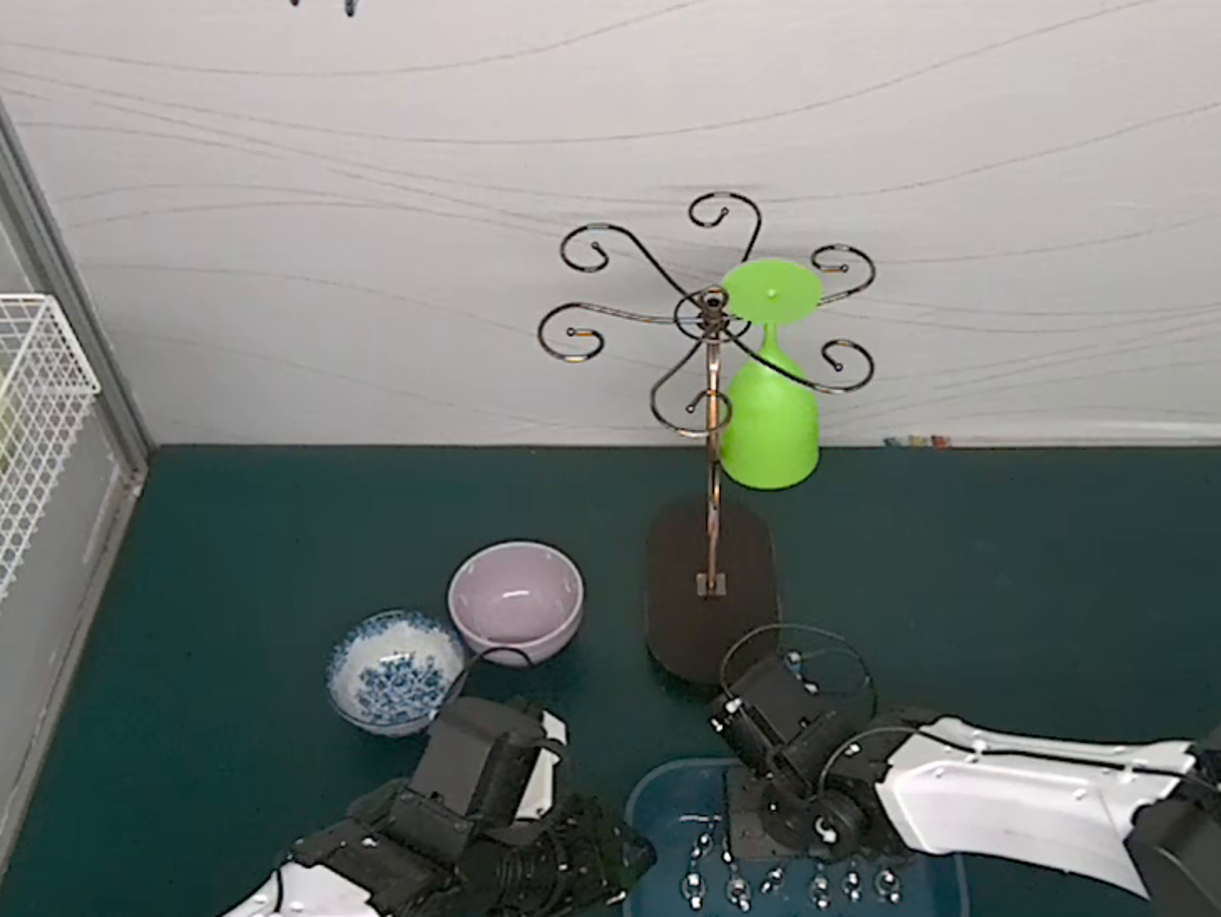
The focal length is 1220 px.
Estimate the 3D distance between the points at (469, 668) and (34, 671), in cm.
40.0
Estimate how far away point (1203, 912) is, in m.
0.501
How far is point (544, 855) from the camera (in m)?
0.751
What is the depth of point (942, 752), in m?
0.660
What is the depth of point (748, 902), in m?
0.918
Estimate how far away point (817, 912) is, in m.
0.907
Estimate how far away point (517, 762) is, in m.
0.698
